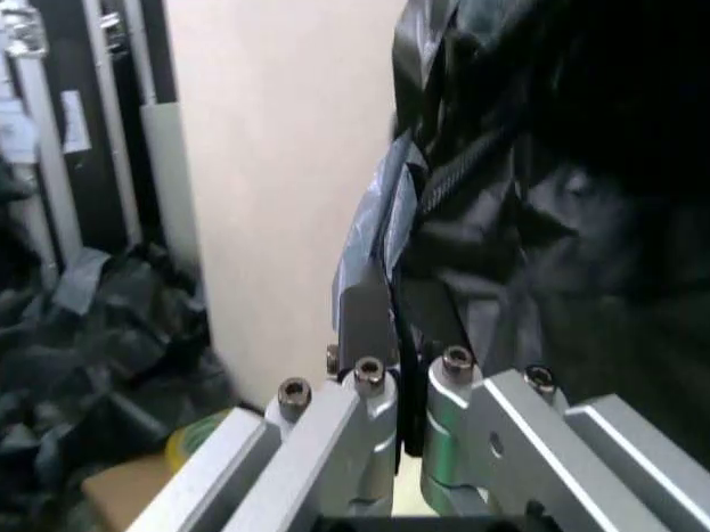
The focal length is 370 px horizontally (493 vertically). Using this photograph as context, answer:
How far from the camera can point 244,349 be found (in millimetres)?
714

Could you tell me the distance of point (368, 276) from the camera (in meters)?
0.121

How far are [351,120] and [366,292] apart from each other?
0.387 m

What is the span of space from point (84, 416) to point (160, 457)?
0.140m

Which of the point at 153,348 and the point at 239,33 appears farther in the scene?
the point at 153,348

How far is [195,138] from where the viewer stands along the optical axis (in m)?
0.657

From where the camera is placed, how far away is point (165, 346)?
0.744m

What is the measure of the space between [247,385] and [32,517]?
342 mm

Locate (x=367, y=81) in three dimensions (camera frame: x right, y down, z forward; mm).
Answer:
(15, -167, 447)

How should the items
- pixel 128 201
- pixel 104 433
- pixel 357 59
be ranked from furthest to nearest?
1. pixel 128 201
2. pixel 104 433
3. pixel 357 59

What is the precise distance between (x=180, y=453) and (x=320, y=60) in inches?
19.46

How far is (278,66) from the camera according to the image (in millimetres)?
518

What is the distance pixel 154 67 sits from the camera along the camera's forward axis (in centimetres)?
101.0

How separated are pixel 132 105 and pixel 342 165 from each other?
2.671 ft

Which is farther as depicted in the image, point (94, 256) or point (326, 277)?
point (94, 256)

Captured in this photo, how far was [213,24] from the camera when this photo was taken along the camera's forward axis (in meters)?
0.570

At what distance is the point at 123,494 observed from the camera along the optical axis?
56.3 cm

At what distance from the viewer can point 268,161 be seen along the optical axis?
0.569 metres

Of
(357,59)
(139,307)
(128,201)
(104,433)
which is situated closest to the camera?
(357,59)

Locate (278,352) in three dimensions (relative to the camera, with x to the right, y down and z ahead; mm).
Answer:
(-137, 115, 657)

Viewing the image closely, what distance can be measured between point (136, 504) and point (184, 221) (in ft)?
2.080

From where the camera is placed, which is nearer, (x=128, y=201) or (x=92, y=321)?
(x=92, y=321)

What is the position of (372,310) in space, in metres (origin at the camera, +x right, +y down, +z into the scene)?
(0.005, 0.010, 0.107)
